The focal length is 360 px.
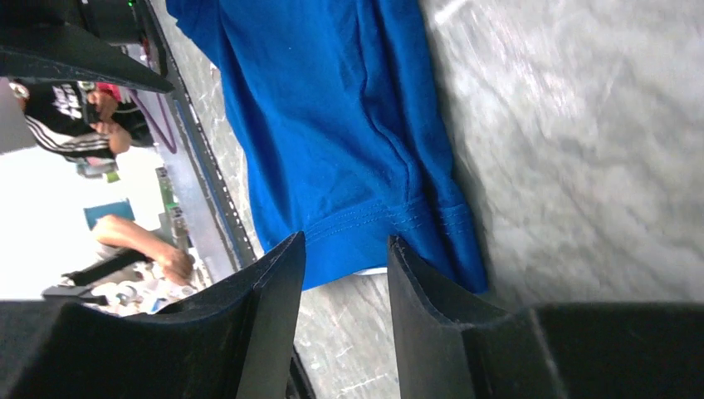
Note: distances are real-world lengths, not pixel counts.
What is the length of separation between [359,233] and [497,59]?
0.093 metres

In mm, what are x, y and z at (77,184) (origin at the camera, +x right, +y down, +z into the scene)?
(-2025, -93, 2569)

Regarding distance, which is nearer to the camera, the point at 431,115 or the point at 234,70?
the point at 431,115

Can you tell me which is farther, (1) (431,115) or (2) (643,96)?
(1) (431,115)

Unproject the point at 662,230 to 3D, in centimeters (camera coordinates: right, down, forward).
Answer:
(6.4, 0.7, 7.5)

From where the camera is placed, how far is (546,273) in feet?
0.329

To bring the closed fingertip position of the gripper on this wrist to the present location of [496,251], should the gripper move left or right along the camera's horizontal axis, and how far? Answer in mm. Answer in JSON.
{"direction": "right", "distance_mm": 49}

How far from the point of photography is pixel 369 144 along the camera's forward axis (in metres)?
0.137

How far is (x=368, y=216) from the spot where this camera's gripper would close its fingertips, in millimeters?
15

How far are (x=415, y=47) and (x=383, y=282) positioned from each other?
0.357ft

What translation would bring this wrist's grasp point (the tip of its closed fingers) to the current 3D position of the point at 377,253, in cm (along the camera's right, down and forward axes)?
(1.4, 0.6, 1.1)

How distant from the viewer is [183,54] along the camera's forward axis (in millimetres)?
405

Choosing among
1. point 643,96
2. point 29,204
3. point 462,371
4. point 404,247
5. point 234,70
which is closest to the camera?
point 462,371

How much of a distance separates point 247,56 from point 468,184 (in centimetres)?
14.4

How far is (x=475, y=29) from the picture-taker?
0.098 meters

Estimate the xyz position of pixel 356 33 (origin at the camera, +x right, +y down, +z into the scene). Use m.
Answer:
(-0.001, -0.057, 0.125)

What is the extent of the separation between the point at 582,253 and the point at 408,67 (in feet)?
0.235

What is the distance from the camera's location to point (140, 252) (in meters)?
1.136

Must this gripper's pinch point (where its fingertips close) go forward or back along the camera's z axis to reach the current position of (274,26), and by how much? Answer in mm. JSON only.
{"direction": "forward", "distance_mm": 25}

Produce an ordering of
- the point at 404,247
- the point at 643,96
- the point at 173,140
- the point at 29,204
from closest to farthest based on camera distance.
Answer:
1. the point at 643,96
2. the point at 404,247
3. the point at 173,140
4. the point at 29,204

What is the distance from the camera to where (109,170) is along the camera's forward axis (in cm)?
272.1

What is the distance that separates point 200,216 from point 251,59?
48.5 centimetres

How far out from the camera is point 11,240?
2.246 meters

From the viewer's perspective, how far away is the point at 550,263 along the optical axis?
0.323 feet

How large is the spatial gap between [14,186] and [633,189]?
323.7 cm

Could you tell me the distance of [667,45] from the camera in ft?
0.218

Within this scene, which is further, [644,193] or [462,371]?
[644,193]
